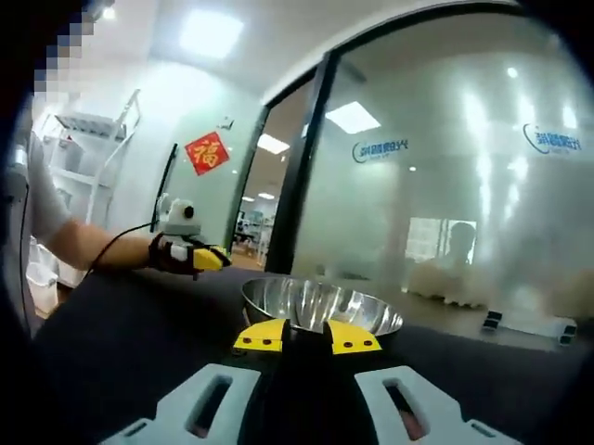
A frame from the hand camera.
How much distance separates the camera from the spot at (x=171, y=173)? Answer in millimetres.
The camera is 1414 millimetres from the spot at (x=171, y=173).
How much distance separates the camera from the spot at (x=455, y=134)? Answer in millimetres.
The camera is 427 millimetres from the spot at (x=455, y=134).
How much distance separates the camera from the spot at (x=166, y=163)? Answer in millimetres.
The camera is 1385 millimetres from the spot at (x=166, y=163).
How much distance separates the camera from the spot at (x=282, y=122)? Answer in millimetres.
The camera is 1569 millimetres from the spot at (x=282, y=122).
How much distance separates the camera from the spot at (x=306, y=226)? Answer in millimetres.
The camera is 902 millimetres from the spot at (x=306, y=226).
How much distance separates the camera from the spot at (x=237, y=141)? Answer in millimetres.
The camera is 1691 millimetres from the spot at (x=237, y=141).
